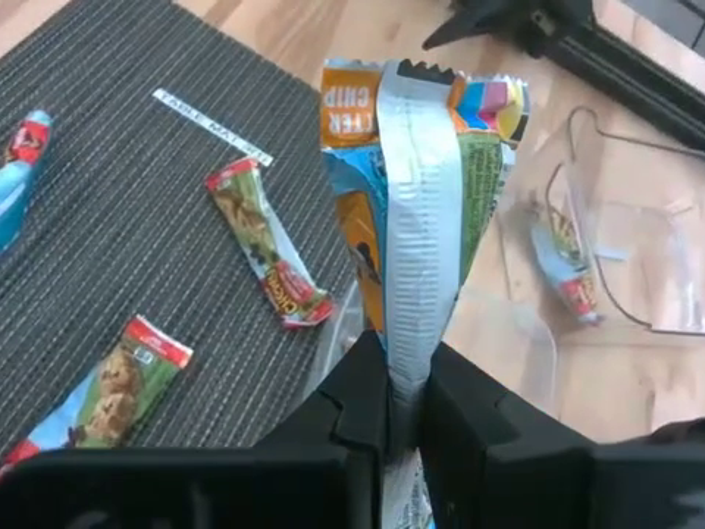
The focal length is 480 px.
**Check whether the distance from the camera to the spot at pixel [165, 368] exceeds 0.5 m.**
nope

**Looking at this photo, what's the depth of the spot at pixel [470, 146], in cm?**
8.6 cm

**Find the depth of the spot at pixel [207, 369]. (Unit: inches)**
12.2 in

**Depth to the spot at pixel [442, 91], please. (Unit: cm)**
9.0 cm

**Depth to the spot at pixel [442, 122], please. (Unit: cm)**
8.7 cm

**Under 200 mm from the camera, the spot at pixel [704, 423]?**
nope

